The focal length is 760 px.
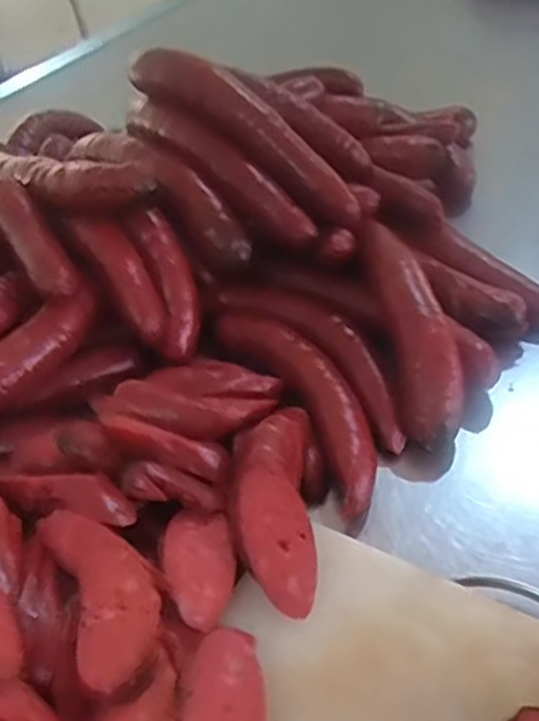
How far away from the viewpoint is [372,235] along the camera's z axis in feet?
2.038

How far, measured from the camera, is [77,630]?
1.288 ft

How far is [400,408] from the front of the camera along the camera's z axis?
53.3 centimetres

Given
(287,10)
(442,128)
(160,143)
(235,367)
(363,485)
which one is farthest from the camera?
(287,10)

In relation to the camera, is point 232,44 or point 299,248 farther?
point 232,44

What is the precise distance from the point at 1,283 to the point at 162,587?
306 mm

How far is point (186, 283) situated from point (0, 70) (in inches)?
76.95

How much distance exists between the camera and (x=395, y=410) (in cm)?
53.5

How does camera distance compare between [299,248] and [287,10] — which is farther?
[287,10]

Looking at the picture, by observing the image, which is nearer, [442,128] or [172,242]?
[172,242]

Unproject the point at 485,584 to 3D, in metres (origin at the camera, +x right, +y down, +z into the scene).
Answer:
(0.128, 0.133, 0.441)

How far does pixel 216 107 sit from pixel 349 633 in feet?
1.409

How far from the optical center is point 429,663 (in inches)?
15.28

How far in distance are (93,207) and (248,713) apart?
39.4 cm

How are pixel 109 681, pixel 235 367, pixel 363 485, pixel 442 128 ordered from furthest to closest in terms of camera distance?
1. pixel 442 128
2. pixel 235 367
3. pixel 363 485
4. pixel 109 681

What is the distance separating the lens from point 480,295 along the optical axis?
607mm

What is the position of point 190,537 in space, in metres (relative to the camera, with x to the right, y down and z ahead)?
(-0.046, 0.105, 0.452)

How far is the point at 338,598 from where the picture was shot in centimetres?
41.9

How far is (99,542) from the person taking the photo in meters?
0.427

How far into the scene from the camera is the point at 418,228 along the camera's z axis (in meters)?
0.678

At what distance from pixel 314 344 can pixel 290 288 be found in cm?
8.3

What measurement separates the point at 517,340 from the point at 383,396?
0.137 meters

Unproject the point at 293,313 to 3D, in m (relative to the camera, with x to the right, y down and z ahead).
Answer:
(0.020, -0.038, 0.629)
